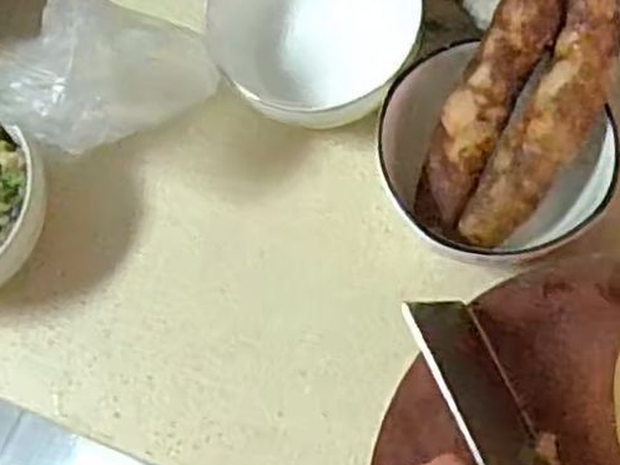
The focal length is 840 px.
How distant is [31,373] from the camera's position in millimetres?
436

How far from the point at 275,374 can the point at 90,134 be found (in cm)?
15.3

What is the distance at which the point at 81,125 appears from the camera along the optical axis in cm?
36.2

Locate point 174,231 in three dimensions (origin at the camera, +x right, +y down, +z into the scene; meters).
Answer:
(-0.073, -0.001, 0.455)

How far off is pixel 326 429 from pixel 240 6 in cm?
22.6

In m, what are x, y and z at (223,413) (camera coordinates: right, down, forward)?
(-0.043, 0.090, 0.425)

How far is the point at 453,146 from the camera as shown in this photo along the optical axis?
1.347 feet

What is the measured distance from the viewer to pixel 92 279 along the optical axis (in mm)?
456

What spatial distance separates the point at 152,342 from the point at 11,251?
0.085 m

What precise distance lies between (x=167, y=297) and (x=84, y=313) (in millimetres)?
45

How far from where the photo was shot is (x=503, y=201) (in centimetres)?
40.0

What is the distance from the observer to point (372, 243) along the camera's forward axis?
1.465 ft

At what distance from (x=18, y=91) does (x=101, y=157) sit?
0.332 ft

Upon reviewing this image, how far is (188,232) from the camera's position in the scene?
1.489 feet

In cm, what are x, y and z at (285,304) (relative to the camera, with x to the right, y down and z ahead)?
(-1.3, 3.8, 44.2)

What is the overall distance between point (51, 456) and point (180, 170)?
1066 mm

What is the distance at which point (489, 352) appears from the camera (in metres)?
0.382

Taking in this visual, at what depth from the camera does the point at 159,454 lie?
419mm
